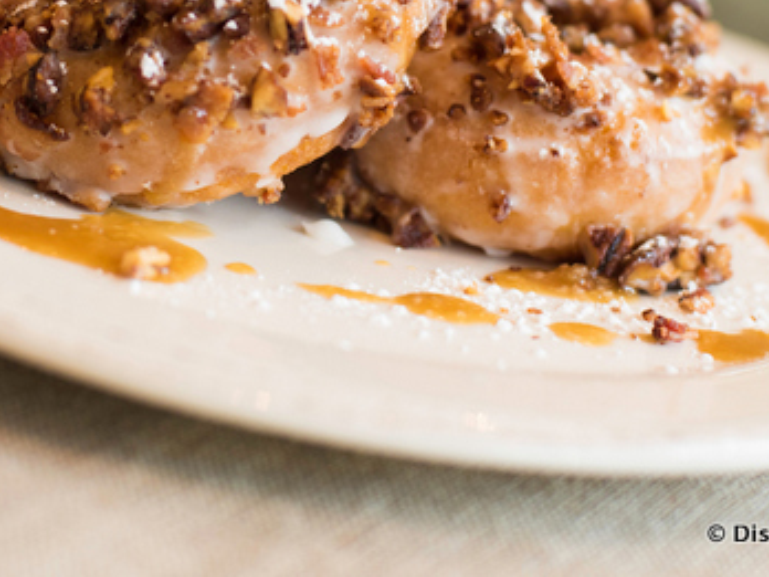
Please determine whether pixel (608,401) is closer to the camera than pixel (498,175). yes
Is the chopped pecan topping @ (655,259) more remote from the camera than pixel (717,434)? yes
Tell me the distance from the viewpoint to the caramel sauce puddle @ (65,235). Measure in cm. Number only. 27
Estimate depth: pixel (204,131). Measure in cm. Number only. 27
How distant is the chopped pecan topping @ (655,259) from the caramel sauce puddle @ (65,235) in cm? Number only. 10
